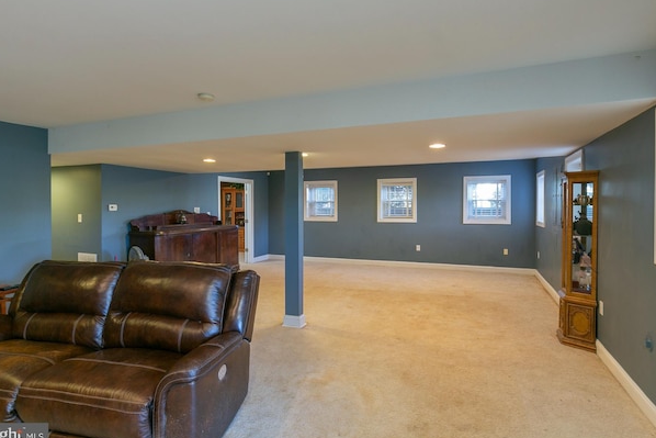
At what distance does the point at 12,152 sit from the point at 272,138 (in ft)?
10.1

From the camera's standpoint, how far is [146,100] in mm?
3154

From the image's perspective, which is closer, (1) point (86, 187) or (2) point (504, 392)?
(2) point (504, 392)

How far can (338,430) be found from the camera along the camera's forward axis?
2.15 meters

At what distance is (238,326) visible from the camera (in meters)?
2.24

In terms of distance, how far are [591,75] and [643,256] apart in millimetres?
1272

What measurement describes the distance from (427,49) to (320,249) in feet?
20.9

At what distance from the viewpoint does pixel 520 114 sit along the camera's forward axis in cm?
257

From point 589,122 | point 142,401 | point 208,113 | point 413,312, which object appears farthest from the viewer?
point 413,312

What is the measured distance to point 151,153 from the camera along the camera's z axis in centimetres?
421

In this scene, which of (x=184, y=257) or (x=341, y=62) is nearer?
(x=341, y=62)

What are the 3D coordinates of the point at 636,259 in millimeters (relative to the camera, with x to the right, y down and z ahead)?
(2192, 288, 2527)

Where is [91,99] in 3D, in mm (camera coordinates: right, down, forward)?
(-2117, -1071, 3101)

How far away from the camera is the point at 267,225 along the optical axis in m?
8.68

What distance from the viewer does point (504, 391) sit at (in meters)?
2.59

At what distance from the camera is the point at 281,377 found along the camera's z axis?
2805 mm

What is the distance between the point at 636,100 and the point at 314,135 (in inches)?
91.0

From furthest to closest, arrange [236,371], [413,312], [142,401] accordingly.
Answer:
[413,312] → [236,371] → [142,401]

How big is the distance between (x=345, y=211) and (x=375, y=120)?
5155 millimetres

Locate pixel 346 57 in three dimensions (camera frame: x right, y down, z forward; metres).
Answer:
(0.12, -1.04, 2.26)

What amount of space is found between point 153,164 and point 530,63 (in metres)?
4.99

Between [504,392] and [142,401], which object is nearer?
[142,401]

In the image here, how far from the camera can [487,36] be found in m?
1.99
